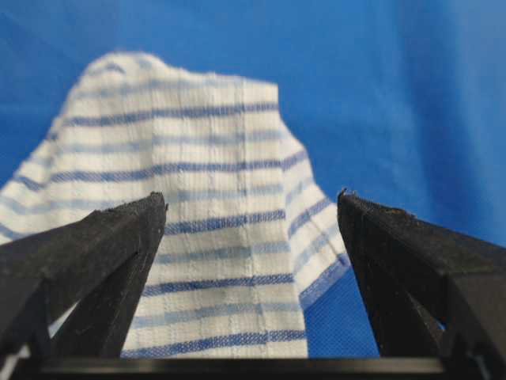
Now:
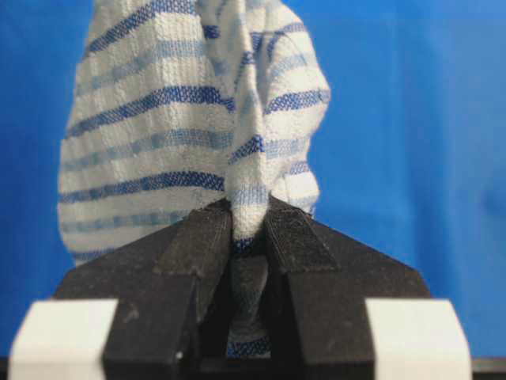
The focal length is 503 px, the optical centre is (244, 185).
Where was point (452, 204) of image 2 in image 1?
[478, 86]
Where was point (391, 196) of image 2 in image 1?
[390, 81]
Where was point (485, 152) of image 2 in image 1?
out of view
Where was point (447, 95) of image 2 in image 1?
out of view
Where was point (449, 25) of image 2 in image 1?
out of view
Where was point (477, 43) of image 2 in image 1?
out of view
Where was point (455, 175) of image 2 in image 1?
[478, 47]
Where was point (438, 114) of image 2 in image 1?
out of view
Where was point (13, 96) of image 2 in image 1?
out of view
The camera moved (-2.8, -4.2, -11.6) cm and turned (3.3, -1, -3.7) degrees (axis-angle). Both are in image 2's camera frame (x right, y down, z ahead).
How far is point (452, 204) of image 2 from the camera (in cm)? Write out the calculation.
Match in image 1: (478, 86)
Lens distortion: small
Corrected for the turn = (478, 86) rotated by (-3.3, 1, 3.7) degrees = (492, 131)
Parallax in y = 131 - 204 = -73 px
Pixels from centre = 131 - 185 = -54 px
Depth = (focal length × move down - pixels from centre × move ahead) / parallax = (503 × (-4.2) - (-54) × (-11.6)) / (-73) = (-2112.6 - 626.4) / (-73) = -2739 / (-73) = 37.5 cm
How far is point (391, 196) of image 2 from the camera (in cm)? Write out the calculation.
Match in image 1: (390, 81)
Lens distortion: small
Corrected for the turn = (390, 81) rotated by (-3.3, 1, 3.7) degrees = (404, 120)
Parallax in y = 120 - 196 = -76 px
Pixels from centre = 120 - 185 = -65 px
Depth = (focal length × move down - pixels from centre × move ahead) / parallax = (503 × (-4.2) - (-65) × (-11.6)) / (-76) = (-2112.6 - 754) / (-76) = -2866.6 / (-76) = 37.7 cm
